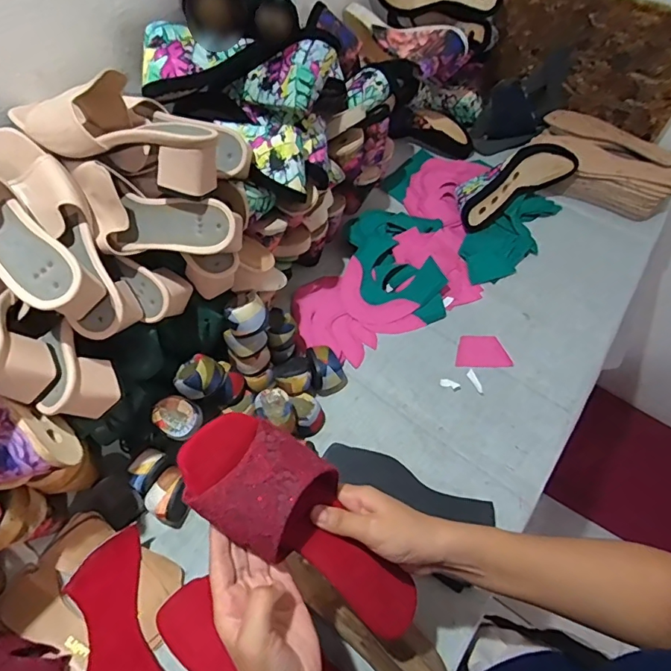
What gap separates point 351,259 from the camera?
2.615ft

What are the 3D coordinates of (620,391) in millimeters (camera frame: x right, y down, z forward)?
(871, 171, 1486)

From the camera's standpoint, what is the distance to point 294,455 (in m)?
0.380

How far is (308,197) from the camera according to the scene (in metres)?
0.653

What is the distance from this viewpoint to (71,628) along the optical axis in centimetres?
53.2

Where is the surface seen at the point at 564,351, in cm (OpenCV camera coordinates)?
(34.7, 2.4, 73.6)

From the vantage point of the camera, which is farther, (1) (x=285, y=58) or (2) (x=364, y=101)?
(2) (x=364, y=101)

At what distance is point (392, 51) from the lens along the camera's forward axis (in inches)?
34.07

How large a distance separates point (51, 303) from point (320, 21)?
1.947 feet

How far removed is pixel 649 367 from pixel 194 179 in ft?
4.768

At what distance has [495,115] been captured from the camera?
0.980 m

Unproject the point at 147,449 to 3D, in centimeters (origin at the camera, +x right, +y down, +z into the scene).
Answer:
(-23.4, 14.2, 60.1)

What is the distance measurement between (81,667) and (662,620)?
0.546 meters

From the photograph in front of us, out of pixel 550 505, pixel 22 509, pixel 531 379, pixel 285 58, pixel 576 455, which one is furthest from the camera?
pixel 576 455

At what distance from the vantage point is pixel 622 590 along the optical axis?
37.2 centimetres

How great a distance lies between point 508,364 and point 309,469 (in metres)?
0.435

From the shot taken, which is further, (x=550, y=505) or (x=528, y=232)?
(x=550, y=505)

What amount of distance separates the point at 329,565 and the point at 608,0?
3.324ft

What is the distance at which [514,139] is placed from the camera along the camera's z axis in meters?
0.987

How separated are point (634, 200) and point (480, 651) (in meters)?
0.771

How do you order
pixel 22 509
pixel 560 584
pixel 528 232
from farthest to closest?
pixel 528 232 → pixel 22 509 → pixel 560 584

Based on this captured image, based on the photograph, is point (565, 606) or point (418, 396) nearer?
point (565, 606)

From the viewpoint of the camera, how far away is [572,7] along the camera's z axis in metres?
0.861
